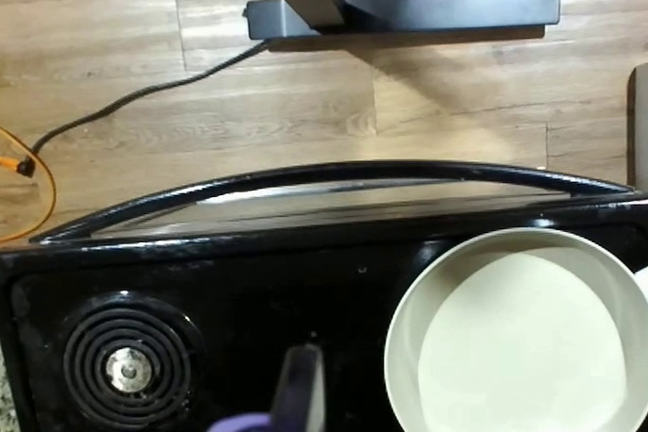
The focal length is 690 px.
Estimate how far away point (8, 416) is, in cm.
86.2
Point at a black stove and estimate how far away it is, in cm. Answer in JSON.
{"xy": [284, 289], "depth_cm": 76.8}
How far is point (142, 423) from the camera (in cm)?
80.1
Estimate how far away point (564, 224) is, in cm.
73.5
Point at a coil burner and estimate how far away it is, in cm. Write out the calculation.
Position in the image: (129, 370)
Edge pixels: (65, 369), (191, 369)
Span in the image = 191 - 65 = 126 px
True span: about 14.3 cm
Depth = focal length * true span / span in the image = 690 * 14.3 / 126 = 78.3 cm
